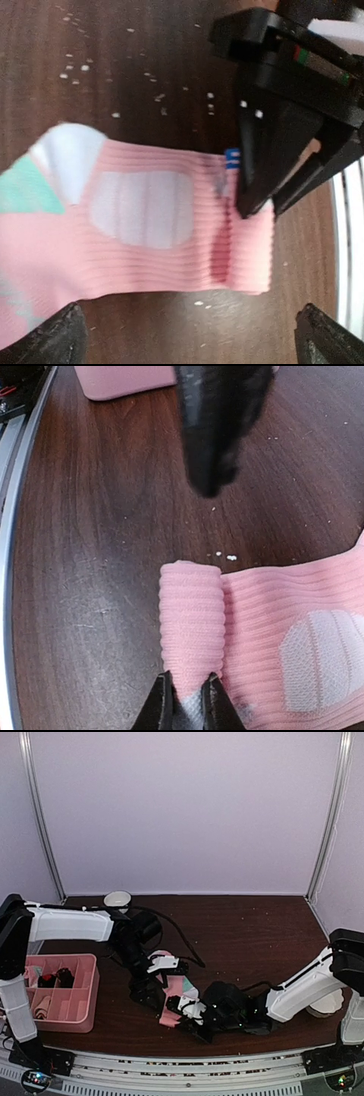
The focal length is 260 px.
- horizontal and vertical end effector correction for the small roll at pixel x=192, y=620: Right: 0.0 in; up: 1.0 in.
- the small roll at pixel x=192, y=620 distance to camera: 3.6 in.
